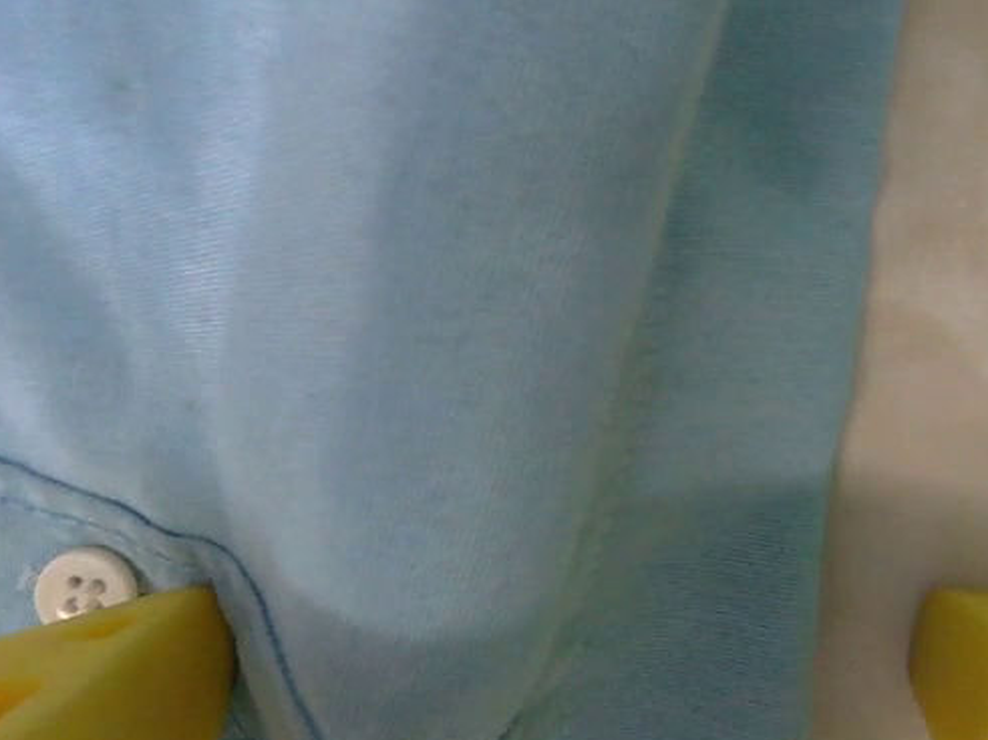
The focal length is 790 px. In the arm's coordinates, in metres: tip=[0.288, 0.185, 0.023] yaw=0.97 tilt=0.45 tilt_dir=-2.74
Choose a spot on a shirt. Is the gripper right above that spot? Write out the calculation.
Shirt: pixel (431, 240)
Spot straight below the gripper: (577, 627)
Offset right in the image ≈ -0.008 m
Offset up in the image ≈ 0.047 m
Image right, in the arm's axes = (cos(yaw), sin(yaw)) = (cos(0.97), sin(0.97)) = (0.565, 0.825)
Image up, in the arm's axes = (-sin(yaw), cos(yaw)) = (-0.825, 0.565)
Move = offset right × image right + offset up × image up = -0.008 × (0.565, 0.825) + 0.047 × (-0.825, 0.565) = (-0.043, 0.020) m
New position = tip + move = (0.288, 0.185) + (-0.043, 0.020) = (0.245, 0.205) m
Distance to move = √((-0.043)² + 0.020²) = 0.047 m
Lined up (within 0.02 m)? 0.047 ≥ 0.02, so no
